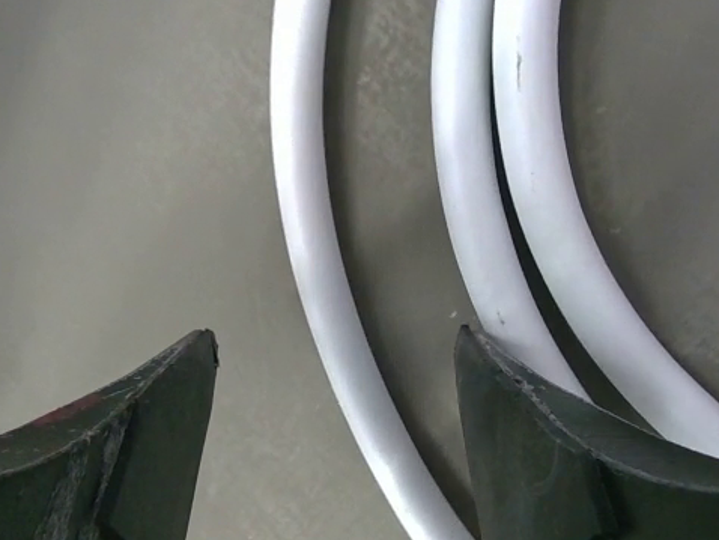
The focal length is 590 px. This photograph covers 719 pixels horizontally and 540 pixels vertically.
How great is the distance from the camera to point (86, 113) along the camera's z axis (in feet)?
0.663

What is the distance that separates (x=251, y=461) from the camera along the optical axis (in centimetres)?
19.7

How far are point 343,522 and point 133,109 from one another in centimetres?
15.0

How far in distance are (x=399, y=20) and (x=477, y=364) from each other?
0.089 metres

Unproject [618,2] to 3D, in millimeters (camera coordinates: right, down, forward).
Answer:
(57, -59, 129)

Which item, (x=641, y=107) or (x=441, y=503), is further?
(x=441, y=503)

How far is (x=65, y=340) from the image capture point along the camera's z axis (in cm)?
22.7

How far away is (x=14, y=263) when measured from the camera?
23.3cm

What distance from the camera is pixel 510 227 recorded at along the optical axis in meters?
0.144

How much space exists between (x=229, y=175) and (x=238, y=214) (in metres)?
0.012

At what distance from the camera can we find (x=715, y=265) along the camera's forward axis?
13.1 centimetres

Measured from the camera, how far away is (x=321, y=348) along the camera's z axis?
0.164 m

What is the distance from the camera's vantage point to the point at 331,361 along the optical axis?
163mm

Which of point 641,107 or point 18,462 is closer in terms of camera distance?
point 18,462

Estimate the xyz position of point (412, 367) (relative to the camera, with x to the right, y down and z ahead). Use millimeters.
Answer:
(15, 27, 166)

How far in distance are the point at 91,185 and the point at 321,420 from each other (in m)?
0.116

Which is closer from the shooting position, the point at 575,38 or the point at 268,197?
the point at 575,38
